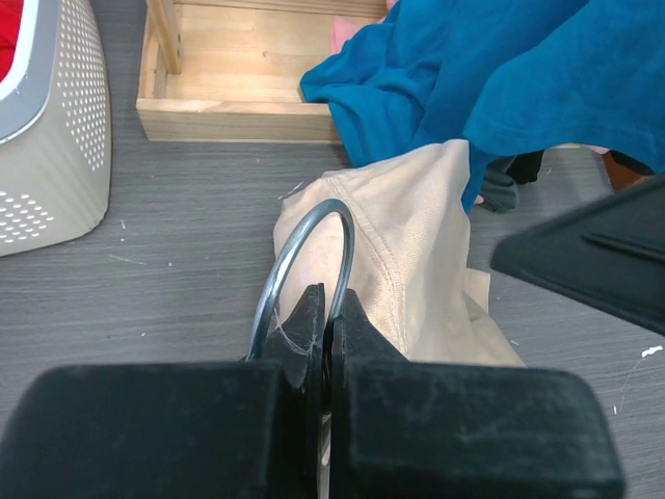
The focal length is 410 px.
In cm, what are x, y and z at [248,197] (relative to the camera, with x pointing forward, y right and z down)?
(45.6, -9.4, -6.1)

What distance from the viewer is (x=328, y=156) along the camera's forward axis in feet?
1.620

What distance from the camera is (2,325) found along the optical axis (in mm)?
366

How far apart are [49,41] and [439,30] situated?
360 millimetres

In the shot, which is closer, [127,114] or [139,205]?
[139,205]

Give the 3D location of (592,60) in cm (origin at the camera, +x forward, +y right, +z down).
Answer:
(23.1, 15.0, -11.0)

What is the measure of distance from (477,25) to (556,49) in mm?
122

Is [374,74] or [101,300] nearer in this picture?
[101,300]

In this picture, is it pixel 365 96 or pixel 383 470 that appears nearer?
pixel 383 470

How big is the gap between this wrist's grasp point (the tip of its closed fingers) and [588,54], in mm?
213

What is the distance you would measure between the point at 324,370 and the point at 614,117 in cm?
26.0

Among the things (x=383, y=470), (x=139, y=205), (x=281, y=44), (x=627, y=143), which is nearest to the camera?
(x=383, y=470)

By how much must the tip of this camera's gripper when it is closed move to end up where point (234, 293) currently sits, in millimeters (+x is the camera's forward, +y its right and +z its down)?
(262, -97, 26)

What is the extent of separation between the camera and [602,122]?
25.8 centimetres

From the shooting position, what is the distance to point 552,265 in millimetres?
156

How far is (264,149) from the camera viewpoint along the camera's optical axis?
1.588ft

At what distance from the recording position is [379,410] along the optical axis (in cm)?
3.4

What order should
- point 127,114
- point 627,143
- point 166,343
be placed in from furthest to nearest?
1. point 127,114
2. point 166,343
3. point 627,143

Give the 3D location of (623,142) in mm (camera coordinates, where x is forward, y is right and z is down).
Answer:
(262, 190, -71)

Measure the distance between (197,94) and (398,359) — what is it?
496 mm

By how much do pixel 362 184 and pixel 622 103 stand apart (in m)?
0.167

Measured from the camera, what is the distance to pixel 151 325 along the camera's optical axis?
1.269 feet

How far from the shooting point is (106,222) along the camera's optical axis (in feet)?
1.373

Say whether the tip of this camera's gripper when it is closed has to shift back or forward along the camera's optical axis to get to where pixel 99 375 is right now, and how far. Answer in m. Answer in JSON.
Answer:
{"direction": "back", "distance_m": 0.115}

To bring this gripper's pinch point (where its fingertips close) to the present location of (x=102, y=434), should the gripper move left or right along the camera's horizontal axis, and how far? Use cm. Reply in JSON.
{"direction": "left", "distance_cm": 1.6}

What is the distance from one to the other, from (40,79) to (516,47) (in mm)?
339

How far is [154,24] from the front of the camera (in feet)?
1.425
